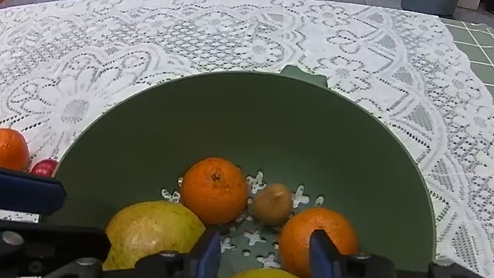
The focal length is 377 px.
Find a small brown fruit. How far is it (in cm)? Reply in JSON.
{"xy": [270, 204], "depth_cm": 24.2}
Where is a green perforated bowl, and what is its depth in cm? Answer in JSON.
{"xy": [321, 122], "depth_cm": 24.0}
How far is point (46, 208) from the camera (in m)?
0.15
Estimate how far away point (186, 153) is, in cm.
25.8
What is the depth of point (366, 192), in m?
0.23
